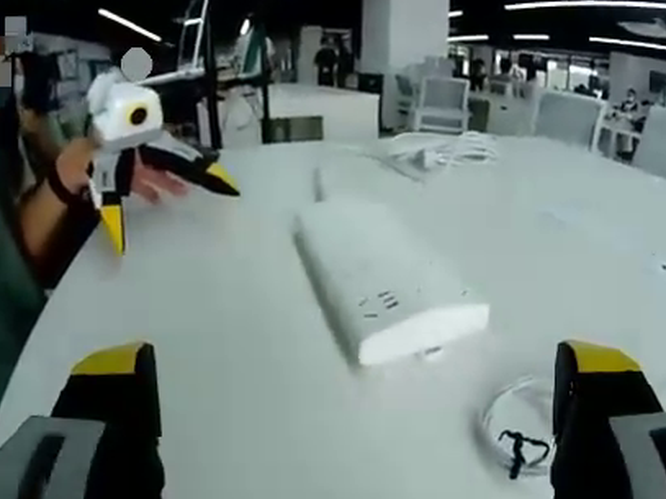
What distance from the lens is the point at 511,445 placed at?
0.432 ft

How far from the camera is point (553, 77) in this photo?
395.5 centimetres

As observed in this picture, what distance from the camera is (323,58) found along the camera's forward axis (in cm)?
484.8

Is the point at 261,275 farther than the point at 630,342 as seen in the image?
Yes

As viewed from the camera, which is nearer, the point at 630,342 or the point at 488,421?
the point at 488,421

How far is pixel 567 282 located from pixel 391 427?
0.718 feet

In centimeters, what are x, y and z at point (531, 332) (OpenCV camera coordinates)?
(14.1, 6.5, 21.7)

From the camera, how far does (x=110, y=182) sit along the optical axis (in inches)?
13.15

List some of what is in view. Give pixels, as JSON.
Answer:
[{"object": "thin coiled cable", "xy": [529, 422]}]

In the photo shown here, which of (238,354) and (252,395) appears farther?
(238,354)

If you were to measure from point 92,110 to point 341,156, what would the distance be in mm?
472

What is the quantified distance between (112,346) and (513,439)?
0.252m

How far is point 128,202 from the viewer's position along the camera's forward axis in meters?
0.446

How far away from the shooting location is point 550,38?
12.212ft

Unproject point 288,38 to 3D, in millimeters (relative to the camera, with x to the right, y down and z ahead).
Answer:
(-790, -3470, 4959)

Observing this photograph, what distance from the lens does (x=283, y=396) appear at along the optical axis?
0.184 m

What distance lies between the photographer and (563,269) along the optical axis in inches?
11.26

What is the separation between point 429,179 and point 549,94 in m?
1.601
